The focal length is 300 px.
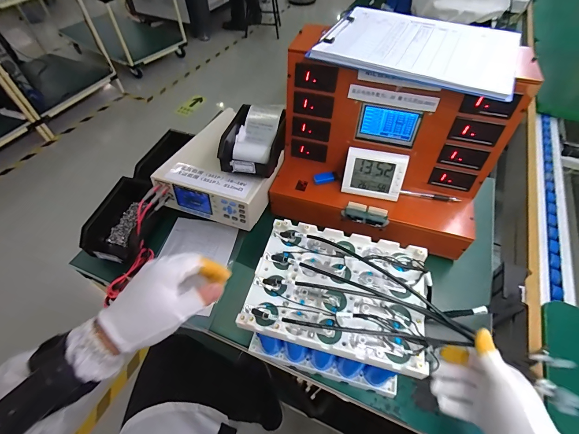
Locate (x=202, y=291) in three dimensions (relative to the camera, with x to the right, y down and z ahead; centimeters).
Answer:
(-9.5, 8.1, 32.2)

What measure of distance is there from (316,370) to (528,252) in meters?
0.47

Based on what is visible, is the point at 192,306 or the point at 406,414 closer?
the point at 192,306

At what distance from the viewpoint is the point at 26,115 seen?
72.73 inches

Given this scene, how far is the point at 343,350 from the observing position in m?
0.36

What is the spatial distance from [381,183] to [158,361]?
0.62m

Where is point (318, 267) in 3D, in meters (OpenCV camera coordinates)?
(0.043, 0.075, 0.441)

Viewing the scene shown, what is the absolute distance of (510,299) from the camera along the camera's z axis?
0.52 m

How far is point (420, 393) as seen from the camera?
45.9cm

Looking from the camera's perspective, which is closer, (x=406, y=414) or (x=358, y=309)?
(x=358, y=309)

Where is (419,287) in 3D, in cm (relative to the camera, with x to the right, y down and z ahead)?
(18.2, 9.9, 41.7)

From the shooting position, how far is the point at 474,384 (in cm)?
38.2

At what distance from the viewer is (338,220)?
61.0 centimetres

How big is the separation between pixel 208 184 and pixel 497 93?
1.588 feet

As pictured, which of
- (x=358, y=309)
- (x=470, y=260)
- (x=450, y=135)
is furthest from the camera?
(x=470, y=260)

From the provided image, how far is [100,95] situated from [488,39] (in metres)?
2.57

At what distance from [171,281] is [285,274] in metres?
0.17

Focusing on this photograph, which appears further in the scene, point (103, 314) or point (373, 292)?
point (373, 292)

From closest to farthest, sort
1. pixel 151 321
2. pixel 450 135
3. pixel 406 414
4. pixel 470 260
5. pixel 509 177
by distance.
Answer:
pixel 151 321
pixel 406 414
pixel 450 135
pixel 470 260
pixel 509 177

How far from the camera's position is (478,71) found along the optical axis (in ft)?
1.48

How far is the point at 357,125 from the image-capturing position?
1.895 ft

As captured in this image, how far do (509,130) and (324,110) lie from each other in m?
0.32

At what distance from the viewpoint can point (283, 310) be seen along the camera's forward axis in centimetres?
40.1
